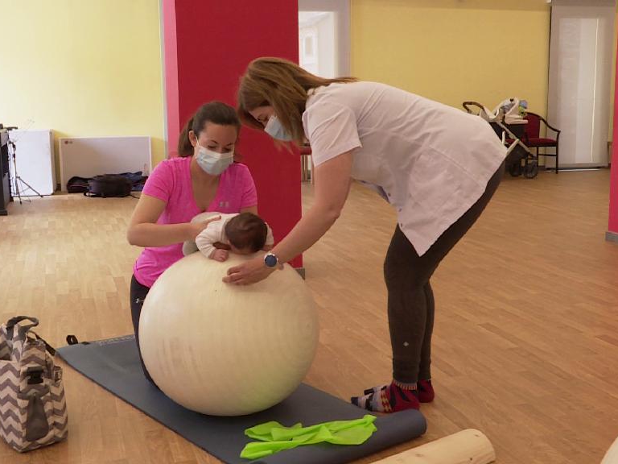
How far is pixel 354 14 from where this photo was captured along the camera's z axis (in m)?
10.8

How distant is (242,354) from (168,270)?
40 centimetres

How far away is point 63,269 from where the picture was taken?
5.22 m

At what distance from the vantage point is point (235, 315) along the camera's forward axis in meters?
2.30

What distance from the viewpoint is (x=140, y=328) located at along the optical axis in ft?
8.15

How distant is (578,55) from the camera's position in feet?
38.4

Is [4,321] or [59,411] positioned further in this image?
[4,321]

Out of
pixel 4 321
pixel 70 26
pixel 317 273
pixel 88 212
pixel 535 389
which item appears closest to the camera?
pixel 535 389

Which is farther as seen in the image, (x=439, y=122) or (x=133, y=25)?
(x=133, y=25)

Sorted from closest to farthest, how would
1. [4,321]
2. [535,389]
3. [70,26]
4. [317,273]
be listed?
[535,389]
[4,321]
[317,273]
[70,26]

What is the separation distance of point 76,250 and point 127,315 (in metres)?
2.12

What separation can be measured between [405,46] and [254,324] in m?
9.41

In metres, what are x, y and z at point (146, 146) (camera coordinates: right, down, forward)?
(-2.15, -1.14, 10.29)

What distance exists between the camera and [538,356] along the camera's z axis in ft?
10.5

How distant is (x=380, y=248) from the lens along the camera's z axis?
5800 millimetres

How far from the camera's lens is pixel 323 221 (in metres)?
2.18

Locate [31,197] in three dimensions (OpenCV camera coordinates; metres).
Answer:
(-3.37, -0.42, 9.46)

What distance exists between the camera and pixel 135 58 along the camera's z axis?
10.4 meters

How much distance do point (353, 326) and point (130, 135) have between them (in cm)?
747

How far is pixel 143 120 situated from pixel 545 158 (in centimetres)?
603

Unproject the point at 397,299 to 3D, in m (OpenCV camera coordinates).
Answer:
(0.29, 0.22, 2.54)

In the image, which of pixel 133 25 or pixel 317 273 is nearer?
pixel 317 273

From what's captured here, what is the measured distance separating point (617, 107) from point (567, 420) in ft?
12.4
